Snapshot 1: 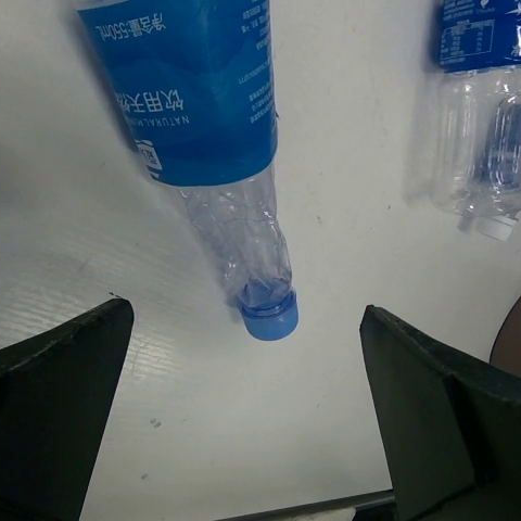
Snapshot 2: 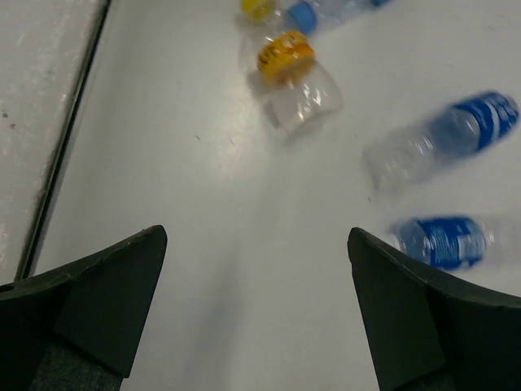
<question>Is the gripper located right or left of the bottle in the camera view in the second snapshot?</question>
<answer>Left</answer>
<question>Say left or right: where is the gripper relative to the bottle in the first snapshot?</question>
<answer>Left</answer>
